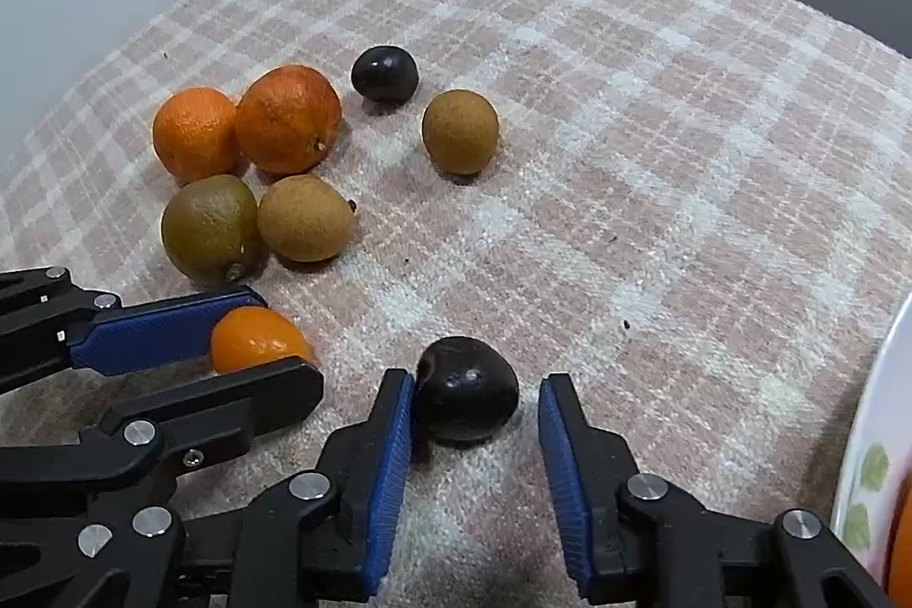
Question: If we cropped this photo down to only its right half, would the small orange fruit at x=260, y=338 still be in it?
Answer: no

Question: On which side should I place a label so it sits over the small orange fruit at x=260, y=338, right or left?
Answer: left

